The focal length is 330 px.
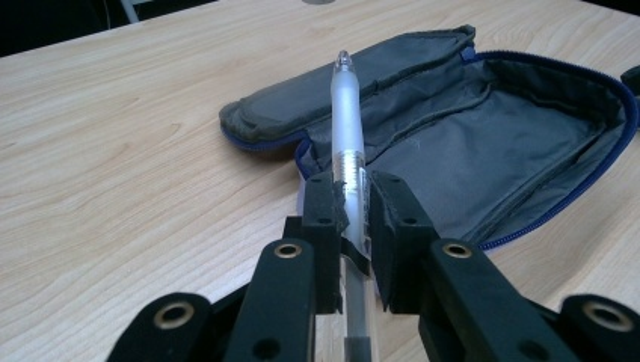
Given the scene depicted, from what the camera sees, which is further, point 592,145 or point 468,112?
point 468,112

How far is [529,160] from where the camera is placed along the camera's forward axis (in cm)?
21.4

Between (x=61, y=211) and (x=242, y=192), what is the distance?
0.395 ft

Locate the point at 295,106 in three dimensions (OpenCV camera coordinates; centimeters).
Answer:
(-1.8, -5.5, 23.9)

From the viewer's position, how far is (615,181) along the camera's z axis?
222mm

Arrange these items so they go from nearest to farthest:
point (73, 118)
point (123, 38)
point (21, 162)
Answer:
point (21, 162)
point (73, 118)
point (123, 38)

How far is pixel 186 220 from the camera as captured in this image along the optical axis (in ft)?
0.686

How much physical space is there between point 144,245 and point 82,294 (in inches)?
1.53

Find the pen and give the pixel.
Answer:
(346, 113)

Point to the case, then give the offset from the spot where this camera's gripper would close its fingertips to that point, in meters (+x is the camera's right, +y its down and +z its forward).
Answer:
(467, 128), offset (0.100, -0.047, 0.131)

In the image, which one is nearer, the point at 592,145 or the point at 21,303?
the point at 21,303

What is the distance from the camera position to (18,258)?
0.637ft

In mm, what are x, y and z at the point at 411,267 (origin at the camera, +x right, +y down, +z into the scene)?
(22, 21, 78)

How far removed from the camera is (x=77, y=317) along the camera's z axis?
170 mm

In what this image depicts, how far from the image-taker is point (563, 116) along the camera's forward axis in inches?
9.56

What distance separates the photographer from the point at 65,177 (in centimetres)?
23.7

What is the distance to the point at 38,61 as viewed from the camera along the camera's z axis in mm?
357

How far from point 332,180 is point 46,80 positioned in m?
0.373

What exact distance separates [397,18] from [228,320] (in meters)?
0.425
